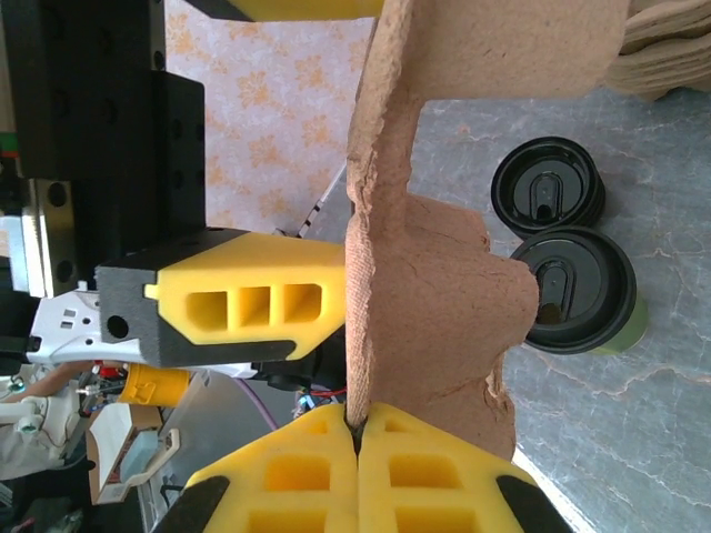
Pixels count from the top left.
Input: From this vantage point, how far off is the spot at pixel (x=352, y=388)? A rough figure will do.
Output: The spot at pixel (x=352, y=388) sits 0.08 m from the camera.
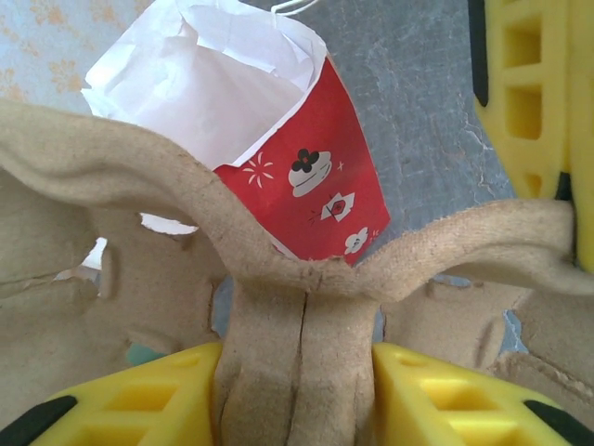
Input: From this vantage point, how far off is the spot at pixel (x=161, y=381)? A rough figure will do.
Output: The spot at pixel (x=161, y=381) sits 0.07 m from the camera.
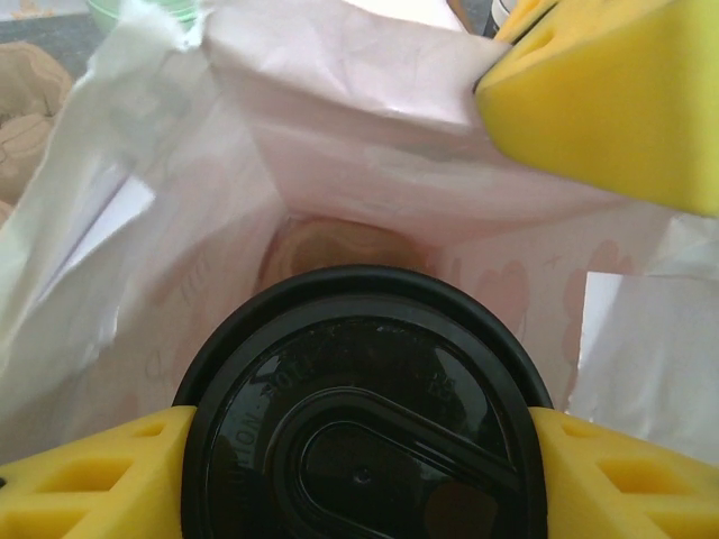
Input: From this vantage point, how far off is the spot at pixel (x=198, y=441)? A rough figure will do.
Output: The spot at pixel (x=198, y=441) sits 0.08 m from the camera.
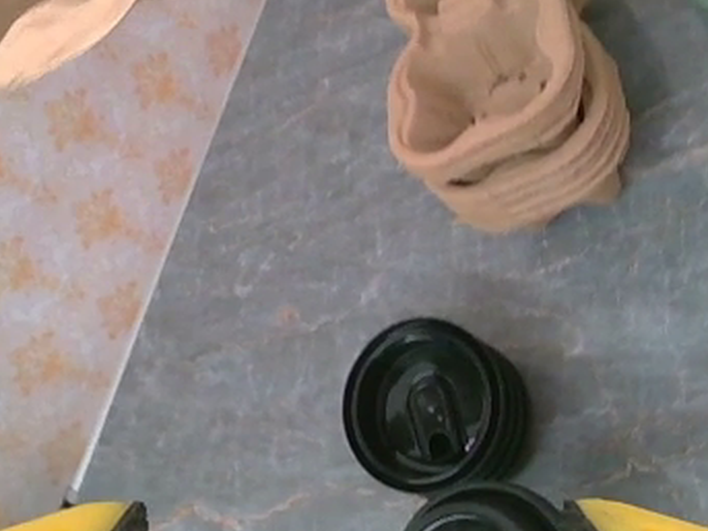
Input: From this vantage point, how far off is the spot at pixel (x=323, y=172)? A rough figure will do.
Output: The spot at pixel (x=323, y=172) sits 0.62 m from the camera.
